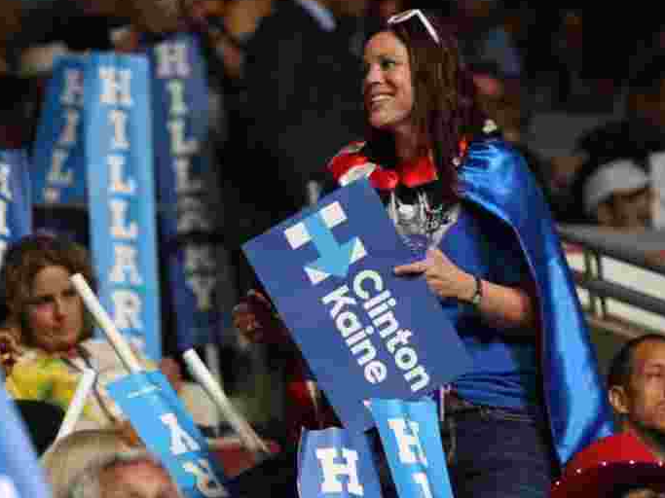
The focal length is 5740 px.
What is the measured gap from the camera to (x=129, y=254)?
20531 mm

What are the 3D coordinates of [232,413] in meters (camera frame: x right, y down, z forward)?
(-0.28, 0.46, 16.12)

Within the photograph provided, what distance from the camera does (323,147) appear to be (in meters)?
22.1

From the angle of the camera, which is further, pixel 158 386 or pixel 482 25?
pixel 482 25

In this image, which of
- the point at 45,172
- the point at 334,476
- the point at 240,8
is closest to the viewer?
the point at 334,476

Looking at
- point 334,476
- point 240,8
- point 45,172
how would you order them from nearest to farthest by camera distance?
point 334,476, point 45,172, point 240,8

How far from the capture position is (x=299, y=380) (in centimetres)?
1535

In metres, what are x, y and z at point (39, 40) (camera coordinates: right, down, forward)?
(-1.30, -0.92, 25.36)

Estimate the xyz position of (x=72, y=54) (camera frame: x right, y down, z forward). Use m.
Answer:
(-0.98, -0.73, 21.58)

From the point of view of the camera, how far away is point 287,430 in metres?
16.0

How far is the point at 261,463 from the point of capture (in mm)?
15406

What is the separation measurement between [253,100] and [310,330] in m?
7.62

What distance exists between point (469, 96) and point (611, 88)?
17.3 m

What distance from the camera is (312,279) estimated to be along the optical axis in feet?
48.5

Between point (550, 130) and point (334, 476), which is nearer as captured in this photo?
point (334, 476)

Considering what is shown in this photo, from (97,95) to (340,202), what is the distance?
20.8 feet

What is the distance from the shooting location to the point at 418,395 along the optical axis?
48.4 feet

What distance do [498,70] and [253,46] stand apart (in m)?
3.61

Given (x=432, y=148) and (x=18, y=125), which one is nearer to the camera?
(x=432, y=148)

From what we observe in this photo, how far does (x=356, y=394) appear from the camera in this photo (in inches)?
581

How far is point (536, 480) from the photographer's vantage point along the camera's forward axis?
1472 centimetres

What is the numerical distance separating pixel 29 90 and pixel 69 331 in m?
5.37

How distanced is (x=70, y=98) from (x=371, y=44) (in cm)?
627
